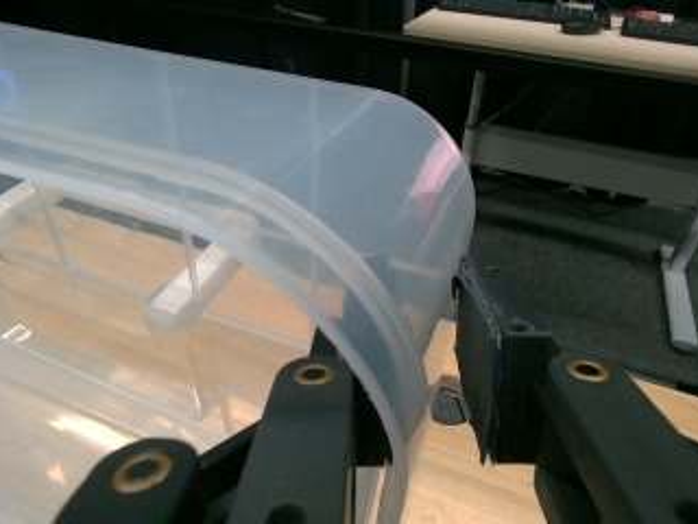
The estimated depth of the spot at (509, 101) from the camera is 1.67 m.
From where the picture was taken, the spot at (544, 57) is about 0.88 m away.
As far as I can tell, the spot at (406, 66) is 1.90 m from the camera.
